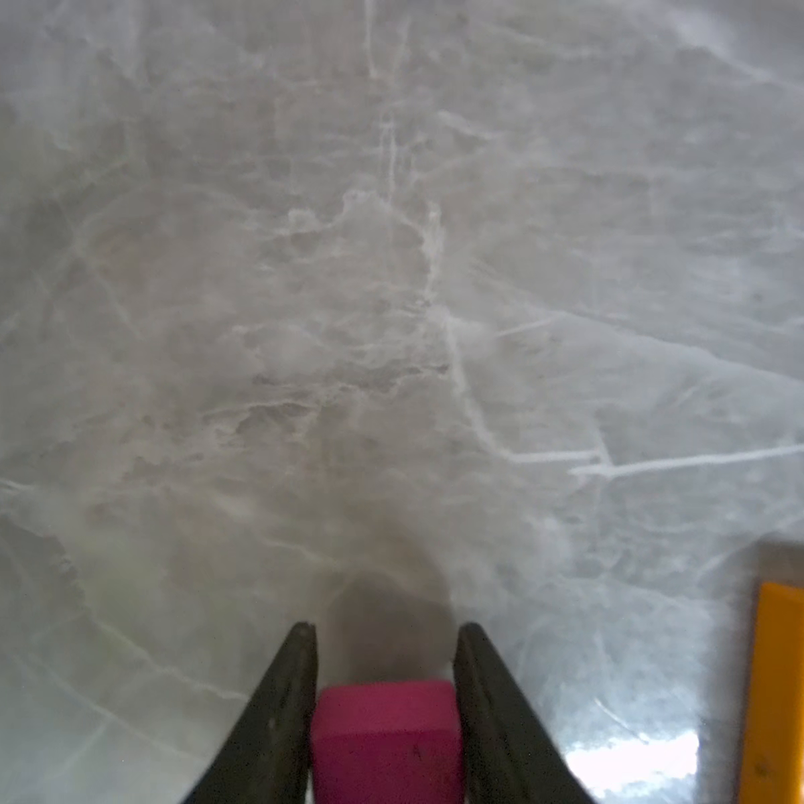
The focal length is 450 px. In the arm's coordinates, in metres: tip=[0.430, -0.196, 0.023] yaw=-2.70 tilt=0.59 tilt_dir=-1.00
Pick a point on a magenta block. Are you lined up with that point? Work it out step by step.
Magenta block: at (386, 731)
Going straight down, the gripper lands at: (386, 637)
Gap right in the image ≈ 0.002 m
Gap up in the image ≈ -0.008 m
Image right, in the arm's axes = (cos(yaw), sin(yaw)) = (cos(-2.70), sin(-2.70)) = (-0.904, -0.427)
Image up, in the arm's axes = (-sin(yaw), cos(yaw)) = (0.427, -0.904)
Move = gap right × image right + gap up × image up = 0.002 × (-0.904, -0.427) + (-0.008) × (0.427, -0.904) = (-0.005, 0.006) m
Goal = tip + move = (0.430, -0.196) + (-0.005, 0.006) = (0.425, -0.190) m
Length of the move = √((-0.005)² + 0.006²) = 0.008 m
Lined up (within 0.02 m)? 0.008 < 0.02, so yes
